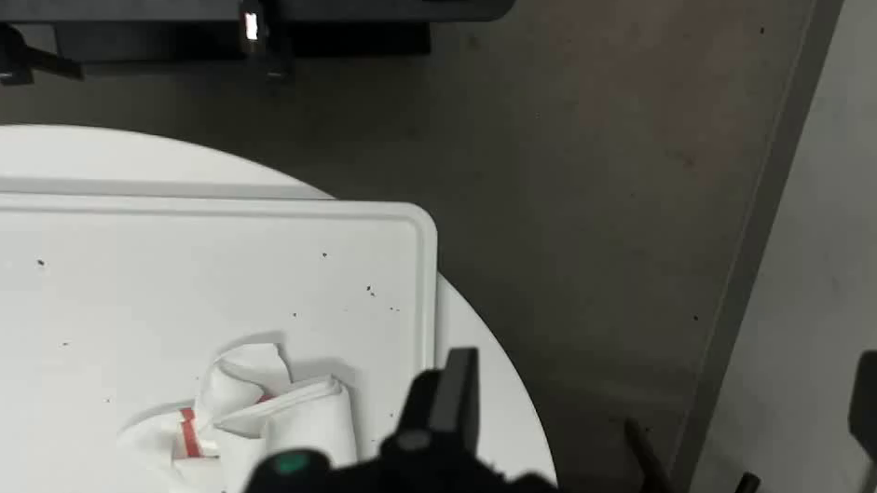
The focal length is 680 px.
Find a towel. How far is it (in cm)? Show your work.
Position in the image: (258, 416)
Edges: (159, 475), (339, 381)
Span in the image = sqrt((339 - 159)^2 + (475 - 381)^2) = 203 px
True span ≈ 18.1 cm
Depth = focal length * true span / span in the image = 680 * 18.1 / 203 = 60.6 cm
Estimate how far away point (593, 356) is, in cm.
153.3
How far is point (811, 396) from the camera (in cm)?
119.9
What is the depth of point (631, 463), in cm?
160.6
